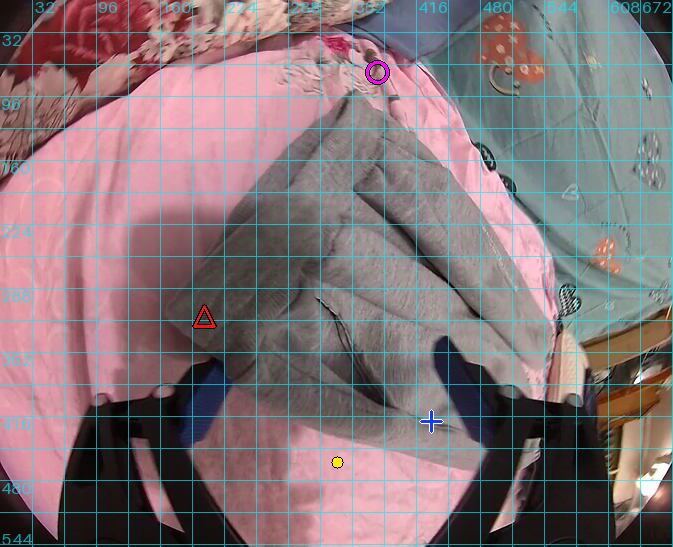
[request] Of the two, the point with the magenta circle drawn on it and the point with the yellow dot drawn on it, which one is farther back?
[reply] the point with the magenta circle drawn on it
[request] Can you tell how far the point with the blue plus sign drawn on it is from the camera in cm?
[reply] approximately 15.0 cm
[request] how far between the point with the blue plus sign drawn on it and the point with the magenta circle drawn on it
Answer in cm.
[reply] approximately 38.3 cm
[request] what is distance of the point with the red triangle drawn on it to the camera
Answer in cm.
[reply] approximately 9.3 cm
